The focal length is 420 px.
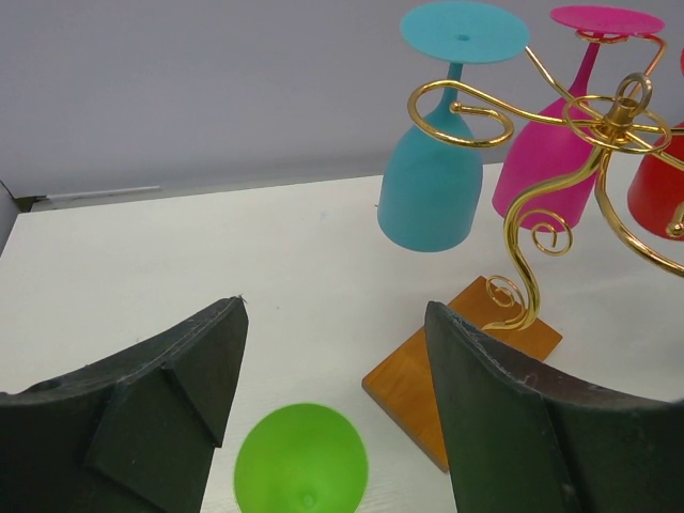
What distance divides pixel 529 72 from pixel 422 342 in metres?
0.450

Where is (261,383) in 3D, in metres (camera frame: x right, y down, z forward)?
(-0.093, 0.134, 0.457)

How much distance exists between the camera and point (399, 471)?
1.328 feet

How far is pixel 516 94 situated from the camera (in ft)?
2.150

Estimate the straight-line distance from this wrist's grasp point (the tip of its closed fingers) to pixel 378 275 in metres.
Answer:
0.408

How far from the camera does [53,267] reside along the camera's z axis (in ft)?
1.803

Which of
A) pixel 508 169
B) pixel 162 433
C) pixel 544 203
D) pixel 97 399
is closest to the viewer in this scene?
pixel 97 399

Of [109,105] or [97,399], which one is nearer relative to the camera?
[97,399]

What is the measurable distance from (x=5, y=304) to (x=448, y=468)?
1.808 feet

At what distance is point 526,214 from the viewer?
12.34 inches

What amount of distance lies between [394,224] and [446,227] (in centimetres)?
4.1

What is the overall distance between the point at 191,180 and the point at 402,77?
0.364 metres

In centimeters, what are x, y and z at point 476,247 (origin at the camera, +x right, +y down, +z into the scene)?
(18.3, -1.8, 59.0)

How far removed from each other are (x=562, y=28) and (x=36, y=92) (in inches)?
27.77

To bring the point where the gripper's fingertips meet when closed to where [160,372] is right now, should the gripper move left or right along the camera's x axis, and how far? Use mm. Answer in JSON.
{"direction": "left", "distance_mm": 33}

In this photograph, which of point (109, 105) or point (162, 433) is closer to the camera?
point (162, 433)

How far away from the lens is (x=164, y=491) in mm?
87

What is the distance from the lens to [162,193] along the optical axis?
26.19 inches

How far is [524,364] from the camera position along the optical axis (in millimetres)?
90

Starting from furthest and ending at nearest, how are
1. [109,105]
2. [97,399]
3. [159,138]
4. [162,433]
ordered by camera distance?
[159,138], [109,105], [162,433], [97,399]

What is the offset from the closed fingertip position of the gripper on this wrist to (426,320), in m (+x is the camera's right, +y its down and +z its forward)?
(0.032, 0.004, -0.008)

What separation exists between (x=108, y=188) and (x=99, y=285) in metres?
0.203

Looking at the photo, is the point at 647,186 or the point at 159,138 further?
the point at 159,138

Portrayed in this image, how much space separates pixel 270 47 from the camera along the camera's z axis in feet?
1.749

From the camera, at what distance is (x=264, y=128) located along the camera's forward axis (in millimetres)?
627

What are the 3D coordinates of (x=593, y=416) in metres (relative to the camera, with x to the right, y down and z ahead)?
(0.029, 0.019, 0.049)

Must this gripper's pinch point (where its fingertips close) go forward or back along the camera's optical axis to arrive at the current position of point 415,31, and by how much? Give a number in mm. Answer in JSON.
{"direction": "forward", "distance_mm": 94}
